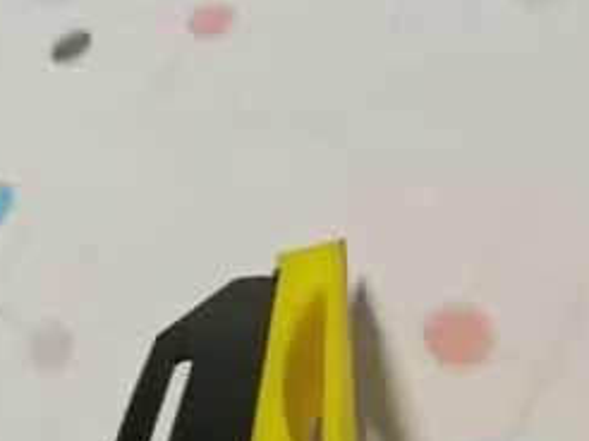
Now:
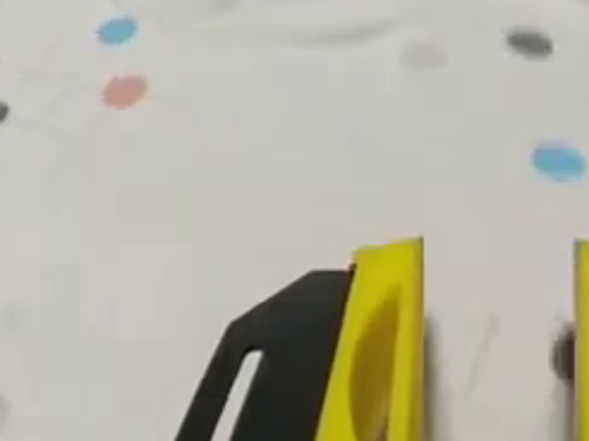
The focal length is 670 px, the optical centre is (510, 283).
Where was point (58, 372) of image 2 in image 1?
[131, 312]
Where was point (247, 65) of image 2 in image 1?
out of view
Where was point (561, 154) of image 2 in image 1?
out of view
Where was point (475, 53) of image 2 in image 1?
out of view
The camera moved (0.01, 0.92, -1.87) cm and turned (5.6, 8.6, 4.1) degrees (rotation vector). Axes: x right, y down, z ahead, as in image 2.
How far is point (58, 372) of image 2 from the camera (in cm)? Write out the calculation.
Same point in image 1: (131, 312)
Lens distortion: too large to triangulate
Estimated depth ~ 21.3 cm
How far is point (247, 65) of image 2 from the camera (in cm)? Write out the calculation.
Same point in image 1: out of view, so can't triangulate
Estimated depth ~ 29.3 cm
